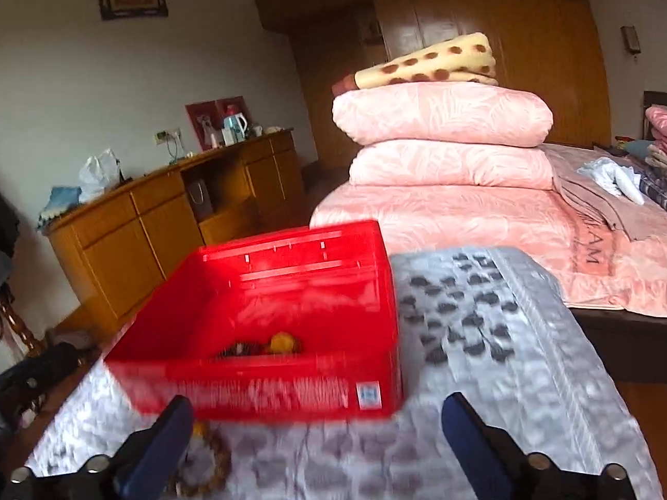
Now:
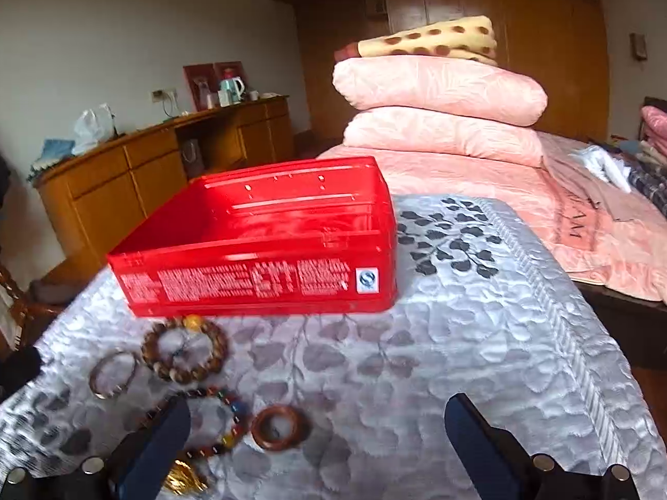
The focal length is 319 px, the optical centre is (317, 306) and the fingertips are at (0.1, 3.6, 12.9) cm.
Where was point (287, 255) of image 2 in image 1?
[283, 373]
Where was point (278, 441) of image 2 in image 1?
out of view
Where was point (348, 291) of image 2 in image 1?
[350, 406]
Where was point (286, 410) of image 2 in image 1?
out of view
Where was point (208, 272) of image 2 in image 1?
[205, 385]
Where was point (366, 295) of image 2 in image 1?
[368, 409]
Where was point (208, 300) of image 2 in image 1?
[208, 410]
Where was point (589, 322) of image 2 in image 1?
[609, 405]
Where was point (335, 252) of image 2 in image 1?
[331, 371]
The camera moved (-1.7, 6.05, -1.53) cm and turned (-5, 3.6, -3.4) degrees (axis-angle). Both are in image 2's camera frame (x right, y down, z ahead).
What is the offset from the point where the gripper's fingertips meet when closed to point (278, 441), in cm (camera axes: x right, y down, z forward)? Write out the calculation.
In image 1: out of view, so can't triangulate
Estimated depth ~ 16.1 cm
Right of the camera ~ -2.1 cm
Down from the camera ~ 7.3 cm
Offset = (right, down, depth) - fingertips = (-2.1, 7.3, 16.1) - (0.1, 3.6, 12.9) = (-2.2, 3.7, 3.2) cm
Between the fingers? no
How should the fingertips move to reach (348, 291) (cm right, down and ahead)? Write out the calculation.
In image 1: (350, 406)
Lens distortion: small
Corrected for the turn = (350, 406) rotated by (5, -3.6, 3.4) degrees = (324, 377)
Parallax in y = 377 - 291 = 86 px
Pixels from centre = 377 - 306 = 71 px
Depth = (focal length * move down - pixels from centre * move ahead) / parallax = (319 * 6.05 - 71 * (-1.53)) / 86 = (1929.95 - (-108.63)) / 86 = 2038.58 / 86 = 23.7 cm
Right of the camera = (x - centre x) * depth / focal length = (348 - 317) * 23.7 / 319 = 2.3 cm
Down from the camera = (y - centre y) * depth / focal length = (291 - 306) * 23.7 / 319 = -1.1 cm
Offset = (right, down, depth) - fingertips = (2.3, -1.1, 23.7) - (0.1, 3.6, 12.9) = (2.2, -4.7, 10.8) cm
Between the fingers? no
